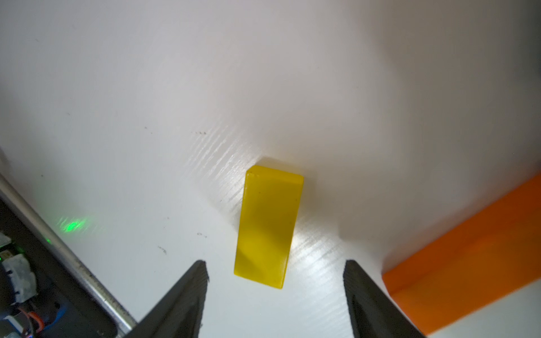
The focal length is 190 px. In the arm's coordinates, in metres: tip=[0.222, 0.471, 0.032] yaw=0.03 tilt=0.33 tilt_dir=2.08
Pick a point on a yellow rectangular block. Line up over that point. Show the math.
Yellow rectangular block: pixel (267, 227)
Going straight down, the gripper lands at: (274, 266)
Offset right in the picture ≈ -0.003 m
Offset up in the picture ≈ 0.021 m
Picture right, in the arm's axes = (cos(yaw), sin(yaw)) = (cos(0.03), sin(0.03)) = (1.000, 0.030)
Picture up, in the arm's axes = (-sin(yaw), cos(yaw)) = (-0.030, 1.000)
Move = offset right * picture right + offset up * picture up = -0.003 * (1.000, 0.030) + 0.021 * (-0.030, 1.000) = (-0.004, 0.021) m
New position = tip + move = (0.222, 0.471) + (-0.004, 0.021) = (0.218, 0.492) m
Distance to move = sqrt((-0.004)^2 + 0.021^2) = 0.021 m
Lined up to begin with (within 0.02 m)? 0.021 >= 0.02, so no
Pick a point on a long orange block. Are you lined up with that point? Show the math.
Long orange block: pixel (467, 263)
Going straight down, the gripper lands at: (274, 266)
Offset right in the picture ≈ 0.090 m
Offset up in the picture ≈ 0.011 m
Picture right, in the arm's axes = (cos(yaw), sin(yaw)) = (cos(0.03), sin(0.03)) = (1.000, 0.030)
Picture up, in the arm's axes = (-sin(yaw), cos(yaw)) = (-0.030, 1.000)
Move = offset right * picture right + offset up * picture up = 0.090 * (1.000, 0.030) + 0.011 * (-0.030, 1.000) = (0.090, 0.014) m
New position = tip + move = (0.222, 0.471) + (0.090, 0.014) = (0.312, 0.485) m
Distance to move = sqrt(0.090^2 + 0.014^2) = 0.091 m
Lined up (within 0.02 m)? 0.091 >= 0.02, so no
